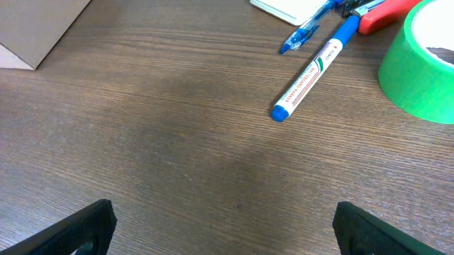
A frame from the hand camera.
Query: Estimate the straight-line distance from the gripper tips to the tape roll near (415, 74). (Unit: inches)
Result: 6.7 in
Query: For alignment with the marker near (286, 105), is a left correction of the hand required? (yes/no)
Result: No
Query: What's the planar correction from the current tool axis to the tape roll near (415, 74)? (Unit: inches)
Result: 5.4 in right, then 1.5 in up
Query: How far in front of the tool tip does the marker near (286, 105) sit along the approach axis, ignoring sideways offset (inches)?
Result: 4.5 in
